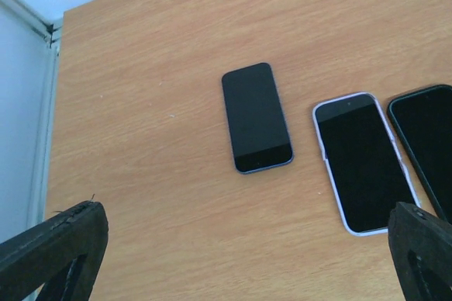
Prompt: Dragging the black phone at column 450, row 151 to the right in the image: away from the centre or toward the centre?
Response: Away from the centre.

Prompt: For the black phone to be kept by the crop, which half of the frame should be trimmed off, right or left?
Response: Left.

